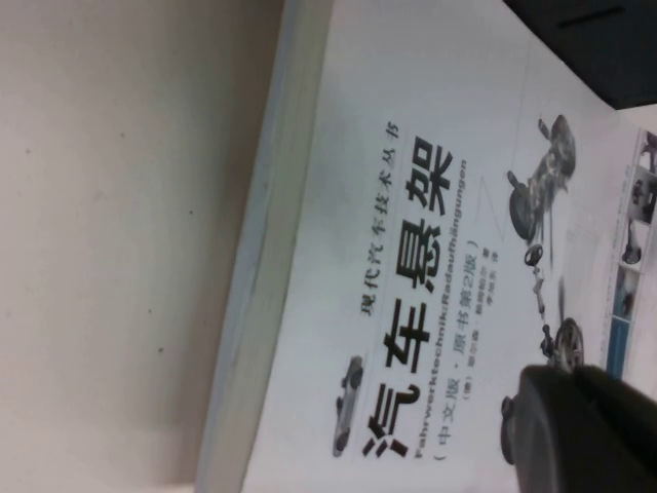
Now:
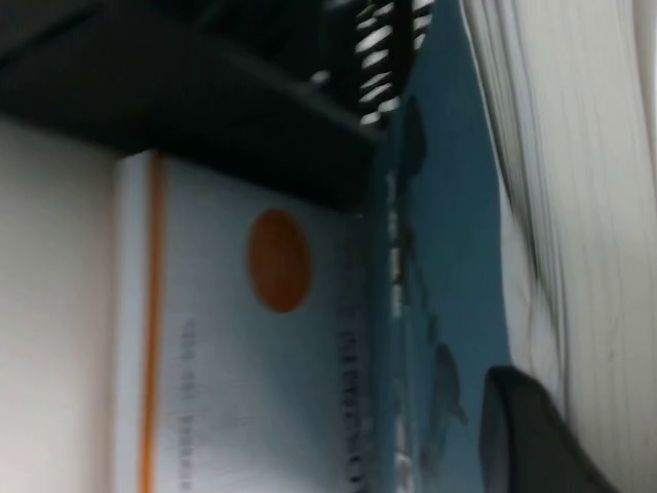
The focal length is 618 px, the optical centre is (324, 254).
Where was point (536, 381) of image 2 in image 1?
on the gripper
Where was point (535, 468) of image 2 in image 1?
on the gripper
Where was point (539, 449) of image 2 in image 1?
on the gripper
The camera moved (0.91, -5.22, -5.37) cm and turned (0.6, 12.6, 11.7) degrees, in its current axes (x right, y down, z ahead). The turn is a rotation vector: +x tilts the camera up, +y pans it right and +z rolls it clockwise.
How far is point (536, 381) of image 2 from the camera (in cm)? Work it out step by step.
In image 1: it moves with the camera, so can't triangulate
Depth ≈ 10.3 cm
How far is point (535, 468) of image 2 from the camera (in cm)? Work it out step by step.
In image 1: it moves with the camera, so can't triangulate
Depth ≈ 7.8 cm
